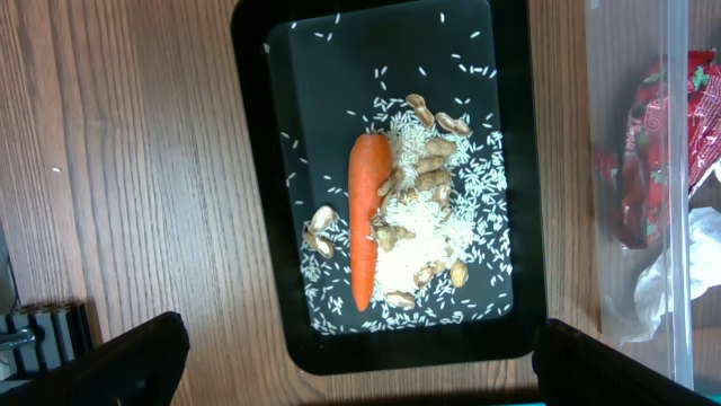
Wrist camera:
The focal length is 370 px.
| lens-to-spot at pixel (131, 69) distance | 28.2 cm |
| depth order the spot at pixel (677, 51) vs the black tray at (268, 169) - farther | The black tray at (268, 169) |
| the carrot at (367, 220) z distance from camera | 26.4 cm |
